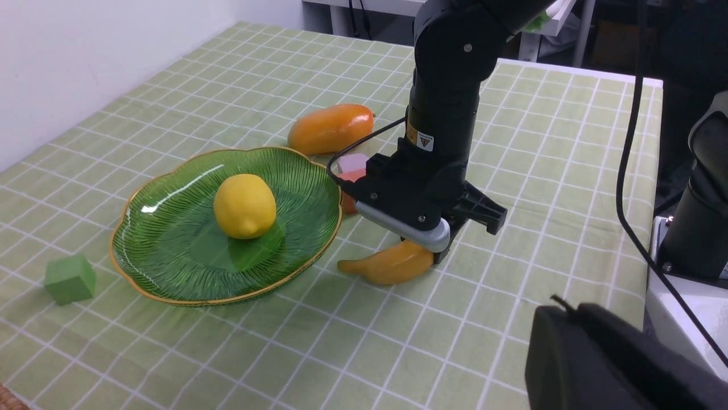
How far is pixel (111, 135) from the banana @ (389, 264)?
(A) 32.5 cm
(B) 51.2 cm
B
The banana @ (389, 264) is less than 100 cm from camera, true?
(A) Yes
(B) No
A
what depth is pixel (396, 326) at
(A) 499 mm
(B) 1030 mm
A
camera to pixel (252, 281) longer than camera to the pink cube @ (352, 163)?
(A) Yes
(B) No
B
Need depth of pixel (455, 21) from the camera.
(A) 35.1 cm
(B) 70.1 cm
A
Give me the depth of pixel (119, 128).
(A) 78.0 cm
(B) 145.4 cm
A
